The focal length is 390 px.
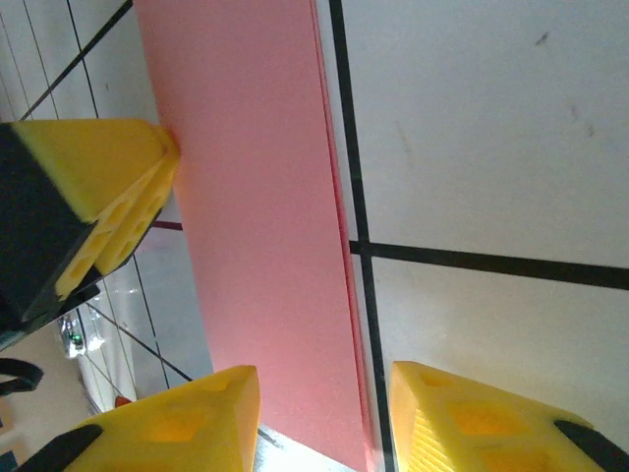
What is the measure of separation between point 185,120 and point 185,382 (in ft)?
0.558

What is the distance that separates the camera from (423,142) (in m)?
0.085

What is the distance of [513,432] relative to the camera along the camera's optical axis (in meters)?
0.063

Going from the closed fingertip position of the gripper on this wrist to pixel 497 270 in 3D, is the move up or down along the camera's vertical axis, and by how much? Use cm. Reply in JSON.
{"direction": "up", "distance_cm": 2.8}

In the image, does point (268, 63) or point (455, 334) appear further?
point (268, 63)

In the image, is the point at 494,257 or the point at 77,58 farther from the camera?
the point at 77,58

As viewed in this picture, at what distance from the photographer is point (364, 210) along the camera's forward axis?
10.3cm

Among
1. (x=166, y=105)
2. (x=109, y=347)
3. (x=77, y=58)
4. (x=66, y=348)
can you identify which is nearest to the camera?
(x=166, y=105)

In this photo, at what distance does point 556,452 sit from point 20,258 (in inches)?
5.36

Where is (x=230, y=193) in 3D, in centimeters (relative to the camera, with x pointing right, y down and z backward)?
(-3.2, -1.8, -14.7)

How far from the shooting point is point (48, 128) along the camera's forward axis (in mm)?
113

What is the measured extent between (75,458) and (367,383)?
8.3 cm

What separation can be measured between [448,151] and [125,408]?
8.1cm

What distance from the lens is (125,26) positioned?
0.576ft

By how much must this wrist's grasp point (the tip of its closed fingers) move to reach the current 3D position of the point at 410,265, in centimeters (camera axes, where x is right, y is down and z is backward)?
(2.2, -2.8, -0.4)

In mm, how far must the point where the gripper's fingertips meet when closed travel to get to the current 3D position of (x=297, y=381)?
59

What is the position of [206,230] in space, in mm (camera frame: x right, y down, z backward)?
(-47, -4, -169)

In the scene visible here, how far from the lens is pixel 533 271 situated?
0.249ft

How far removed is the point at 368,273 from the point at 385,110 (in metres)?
0.043

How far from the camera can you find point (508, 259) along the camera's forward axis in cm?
7.9

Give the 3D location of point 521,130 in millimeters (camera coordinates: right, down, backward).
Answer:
(38, -20, -71)

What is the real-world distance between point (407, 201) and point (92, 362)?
21.21 inches

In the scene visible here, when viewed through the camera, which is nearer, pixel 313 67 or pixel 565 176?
pixel 565 176

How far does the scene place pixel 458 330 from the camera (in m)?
0.092

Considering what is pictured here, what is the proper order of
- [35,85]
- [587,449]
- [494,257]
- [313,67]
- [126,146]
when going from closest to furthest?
[587,449] → [494,257] → [313,67] → [126,146] → [35,85]

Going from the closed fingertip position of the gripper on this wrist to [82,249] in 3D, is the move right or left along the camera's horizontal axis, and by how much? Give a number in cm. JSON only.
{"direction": "left", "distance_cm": 7.5}

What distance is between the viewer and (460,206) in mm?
83
